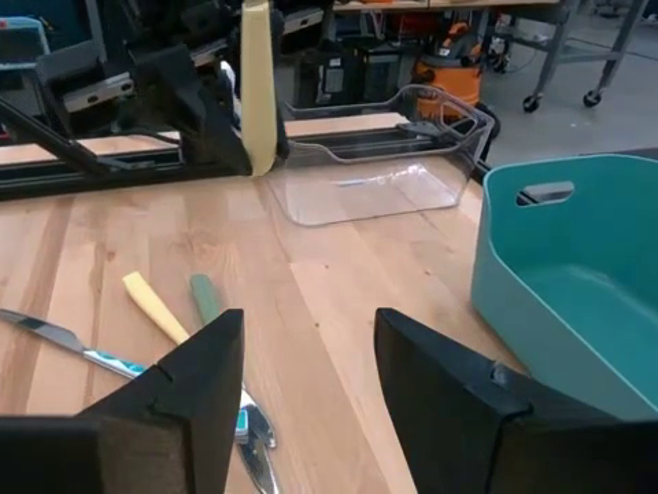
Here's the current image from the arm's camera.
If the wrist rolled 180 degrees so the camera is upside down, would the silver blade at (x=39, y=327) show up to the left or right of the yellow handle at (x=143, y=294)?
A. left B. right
B
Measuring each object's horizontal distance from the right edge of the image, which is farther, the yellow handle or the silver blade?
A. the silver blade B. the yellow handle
A
